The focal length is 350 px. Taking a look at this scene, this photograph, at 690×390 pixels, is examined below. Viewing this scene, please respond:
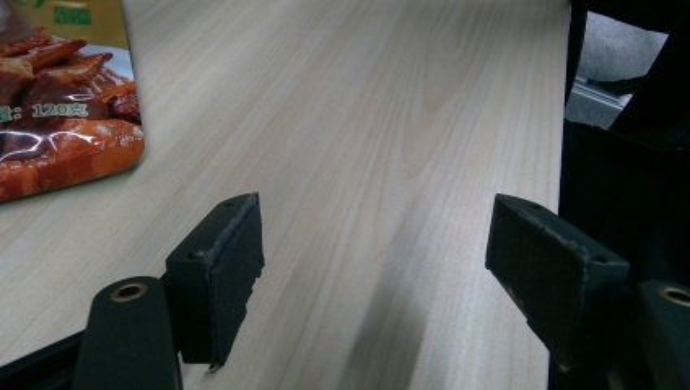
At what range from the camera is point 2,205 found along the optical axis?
12.8 cm

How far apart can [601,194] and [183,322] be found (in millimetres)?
292

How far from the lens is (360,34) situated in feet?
0.67

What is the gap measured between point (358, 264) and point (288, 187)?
43 mm

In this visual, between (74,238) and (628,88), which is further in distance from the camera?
(628,88)

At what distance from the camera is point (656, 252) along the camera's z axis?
0.22 m

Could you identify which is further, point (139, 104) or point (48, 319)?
point (139, 104)

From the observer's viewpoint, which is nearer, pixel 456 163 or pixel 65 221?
pixel 65 221

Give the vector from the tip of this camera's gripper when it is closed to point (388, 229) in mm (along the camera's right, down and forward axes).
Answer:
(8, 7, 32)

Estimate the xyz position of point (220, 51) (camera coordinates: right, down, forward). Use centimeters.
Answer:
(-6.5, -7.5, 18.2)

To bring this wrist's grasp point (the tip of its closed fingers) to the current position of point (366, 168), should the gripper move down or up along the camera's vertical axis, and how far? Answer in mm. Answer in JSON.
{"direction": "up", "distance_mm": 20}

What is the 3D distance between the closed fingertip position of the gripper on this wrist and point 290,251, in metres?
0.04

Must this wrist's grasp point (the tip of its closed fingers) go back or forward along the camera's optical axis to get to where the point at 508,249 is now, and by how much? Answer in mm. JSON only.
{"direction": "back", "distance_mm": 24}

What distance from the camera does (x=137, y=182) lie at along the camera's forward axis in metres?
0.14

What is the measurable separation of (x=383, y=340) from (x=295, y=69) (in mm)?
137

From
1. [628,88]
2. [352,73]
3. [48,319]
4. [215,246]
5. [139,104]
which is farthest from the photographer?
[628,88]

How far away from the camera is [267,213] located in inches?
5.57

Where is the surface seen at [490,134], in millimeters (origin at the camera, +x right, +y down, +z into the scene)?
(74, -31, 180)

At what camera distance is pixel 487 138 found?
0.585 feet

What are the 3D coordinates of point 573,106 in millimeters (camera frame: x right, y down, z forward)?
(762, -297, 1170)

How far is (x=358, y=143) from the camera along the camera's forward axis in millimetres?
165

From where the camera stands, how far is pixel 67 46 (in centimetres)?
16.1

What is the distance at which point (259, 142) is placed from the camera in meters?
0.16

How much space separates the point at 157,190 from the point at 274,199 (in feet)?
0.15

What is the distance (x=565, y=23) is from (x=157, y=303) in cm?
29.3

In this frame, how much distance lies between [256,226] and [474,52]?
0.600ft

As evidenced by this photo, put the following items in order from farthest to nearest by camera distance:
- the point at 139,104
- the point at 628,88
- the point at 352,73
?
1. the point at 628,88
2. the point at 352,73
3. the point at 139,104
